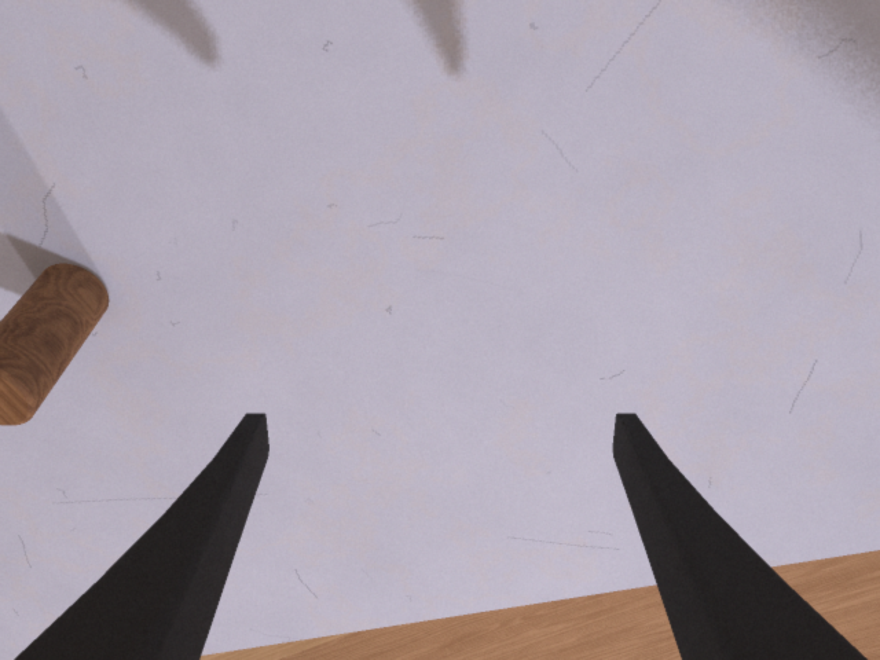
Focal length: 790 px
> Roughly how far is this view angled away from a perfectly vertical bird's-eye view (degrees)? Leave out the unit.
37
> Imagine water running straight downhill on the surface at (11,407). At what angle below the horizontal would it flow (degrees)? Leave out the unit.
0
